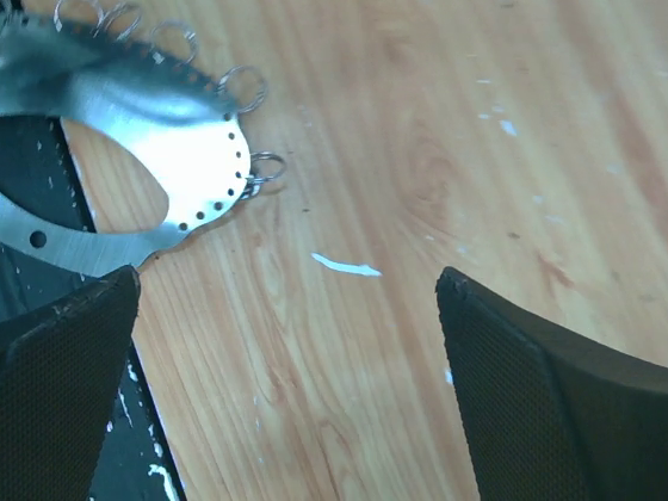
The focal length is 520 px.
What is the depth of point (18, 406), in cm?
8.6
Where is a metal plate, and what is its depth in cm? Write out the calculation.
Location: (25, 70)
Edges: (50, 262), (116, 42)
Size in the image = √((116 − 50)² + (262 − 42)²) = 230 px
True size ≈ 11.6 cm
Distance = focal length × true size ÷ size in the image = 520 × 11.6 ÷ 230 = 26.2 cm
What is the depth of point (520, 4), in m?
0.262
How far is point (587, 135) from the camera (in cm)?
25.4
